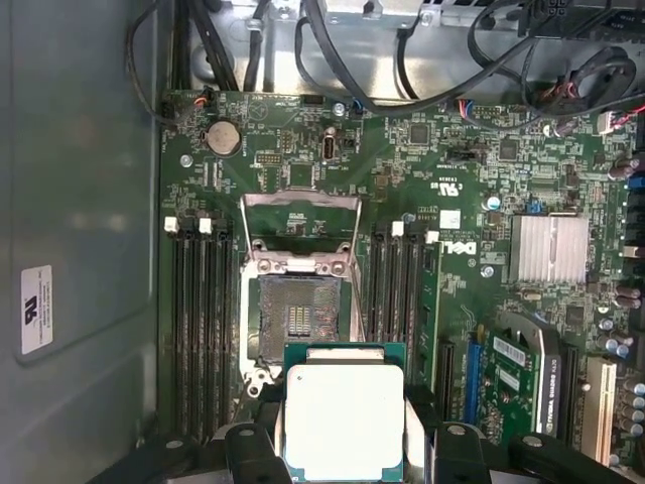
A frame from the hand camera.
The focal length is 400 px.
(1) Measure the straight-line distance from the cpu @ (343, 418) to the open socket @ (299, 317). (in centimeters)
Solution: Close to 12.2 cm.
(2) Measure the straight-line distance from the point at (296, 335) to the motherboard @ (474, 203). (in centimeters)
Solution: Close to 14.3 cm.
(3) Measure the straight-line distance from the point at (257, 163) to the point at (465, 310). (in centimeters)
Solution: Close to 16.5 cm.
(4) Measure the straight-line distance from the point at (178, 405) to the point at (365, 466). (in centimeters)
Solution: Close to 16.4 cm.
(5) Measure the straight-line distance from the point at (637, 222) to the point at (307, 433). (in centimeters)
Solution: Close to 25.9 cm.
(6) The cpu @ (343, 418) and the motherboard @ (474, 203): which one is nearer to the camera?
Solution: Should be the cpu.
